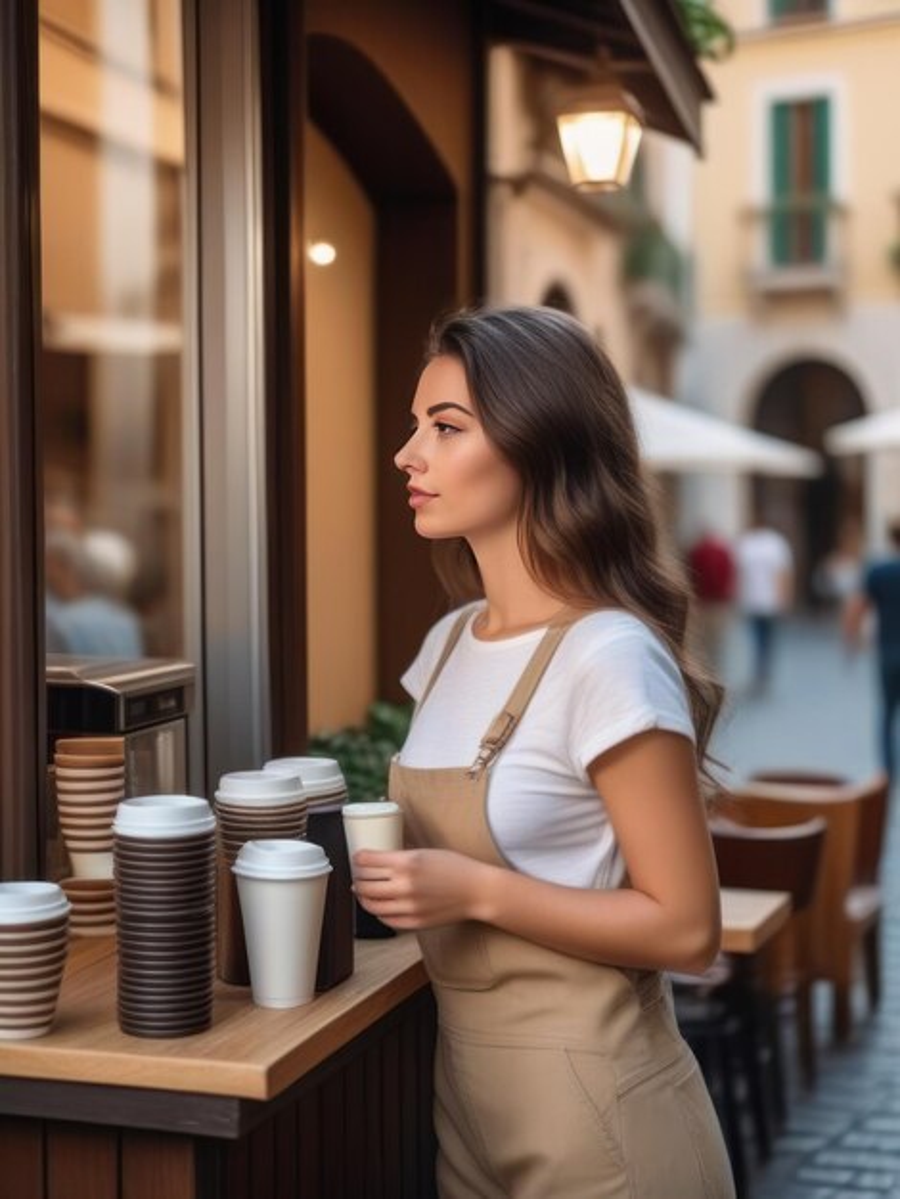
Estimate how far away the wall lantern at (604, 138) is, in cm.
567.2
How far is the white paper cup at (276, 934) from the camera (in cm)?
237.3
